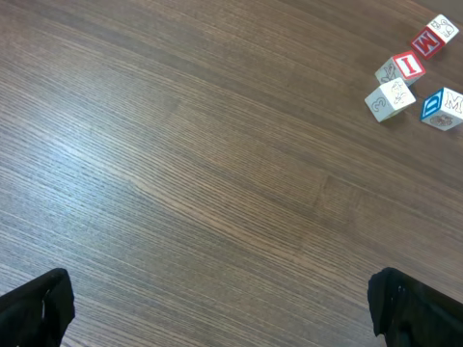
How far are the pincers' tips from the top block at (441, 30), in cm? 41.0 cm
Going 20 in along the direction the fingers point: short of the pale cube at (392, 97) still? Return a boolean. False
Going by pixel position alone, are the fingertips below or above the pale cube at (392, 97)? Below
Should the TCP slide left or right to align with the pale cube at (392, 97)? Right
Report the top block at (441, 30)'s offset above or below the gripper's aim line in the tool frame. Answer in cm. Up by 6.4 cm
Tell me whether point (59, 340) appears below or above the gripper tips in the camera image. Below
